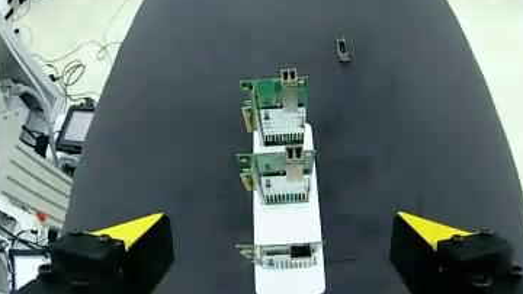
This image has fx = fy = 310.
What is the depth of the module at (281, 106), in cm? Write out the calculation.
True size ≈ 6.7 cm
Opposite edges: (241, 106), (305, 106)
Size in the image = 305 − 241 = 64 px
Distance = focal length × true size / size in the image = 310 × 6.7 / 64 = 32.5 cm
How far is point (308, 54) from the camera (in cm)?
50.1
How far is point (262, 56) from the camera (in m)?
0.502
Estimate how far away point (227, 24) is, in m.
0.549
